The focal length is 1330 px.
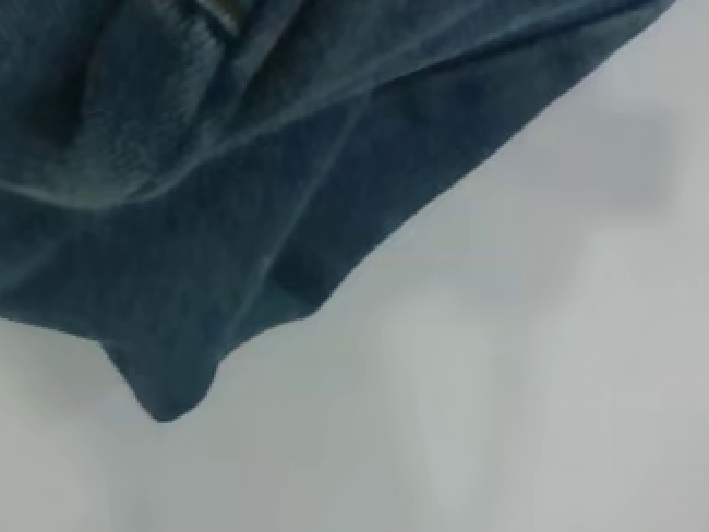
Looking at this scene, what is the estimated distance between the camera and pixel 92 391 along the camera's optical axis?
0.835 ft

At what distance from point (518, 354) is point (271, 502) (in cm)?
5.7

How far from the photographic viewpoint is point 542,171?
0.260m

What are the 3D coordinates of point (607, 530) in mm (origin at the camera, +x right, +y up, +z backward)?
(51, -54, -273)

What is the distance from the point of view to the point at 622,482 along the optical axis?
272 millimetres

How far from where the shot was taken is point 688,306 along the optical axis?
0.879ft

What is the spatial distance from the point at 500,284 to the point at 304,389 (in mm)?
43

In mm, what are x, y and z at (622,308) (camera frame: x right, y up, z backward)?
(52, -9, -266)

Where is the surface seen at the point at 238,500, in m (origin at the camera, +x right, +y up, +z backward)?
(-0.023, -0.046, -0.260)

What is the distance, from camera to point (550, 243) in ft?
0.861

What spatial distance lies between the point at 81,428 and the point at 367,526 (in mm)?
60

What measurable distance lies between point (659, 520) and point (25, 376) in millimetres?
131

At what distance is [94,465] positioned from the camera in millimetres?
256

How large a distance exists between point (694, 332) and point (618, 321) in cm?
1.6

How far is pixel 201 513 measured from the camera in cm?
26.0

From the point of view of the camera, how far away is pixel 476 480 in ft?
0.877

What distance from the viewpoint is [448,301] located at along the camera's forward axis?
0.857 feet

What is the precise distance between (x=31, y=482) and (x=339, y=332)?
2.64 inches
